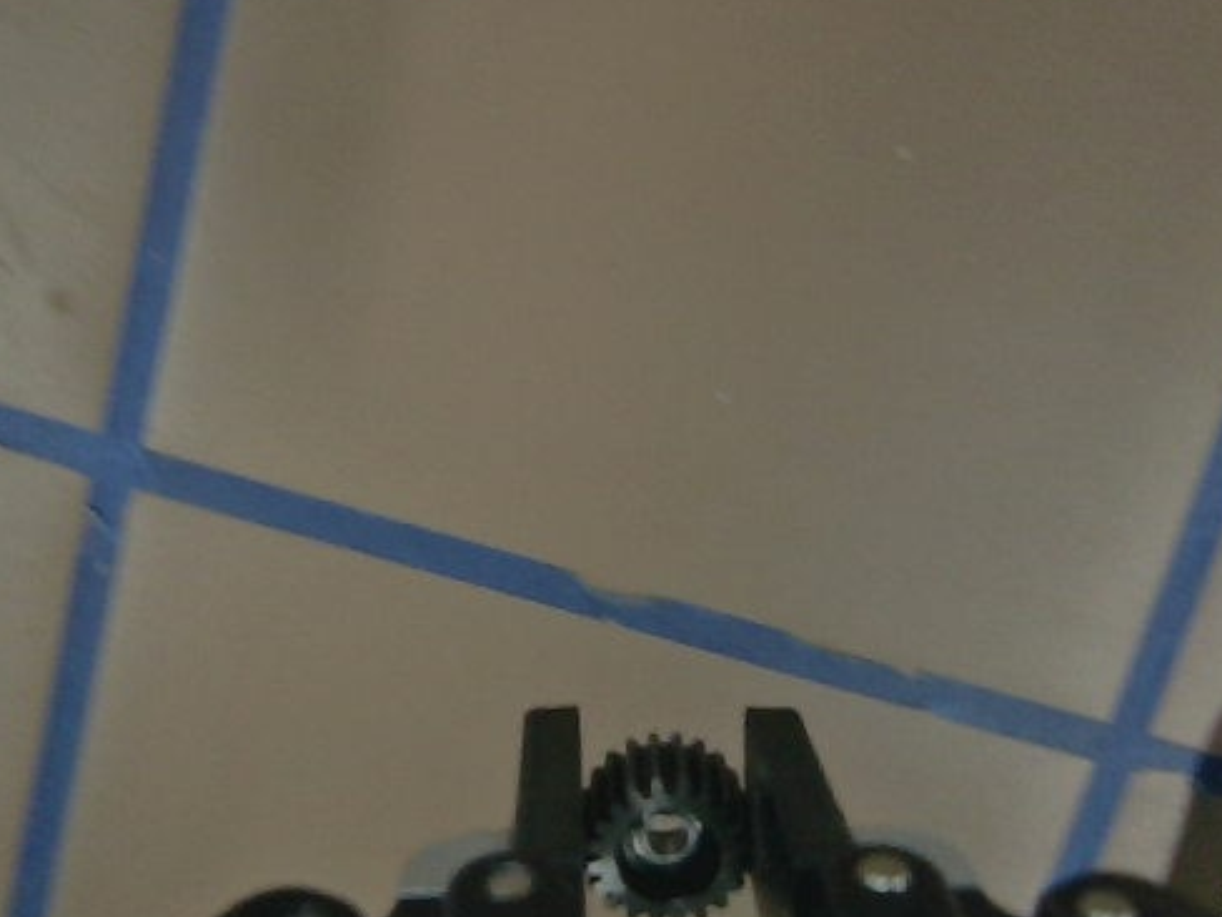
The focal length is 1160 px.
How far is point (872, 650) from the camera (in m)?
0.270
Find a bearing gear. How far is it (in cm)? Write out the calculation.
Pixel: (667, 833)
Opposite edges: (589, 829), (744, 829)
Apparent size = 744 - 589 = 155 px
Physical size ≈ 1.7 cm
Distance = focal length · physical size / apparent size = 1160 · 1.7 / 155 = 12.7 cm
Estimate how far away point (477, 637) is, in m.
0.271
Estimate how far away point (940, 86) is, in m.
0.245
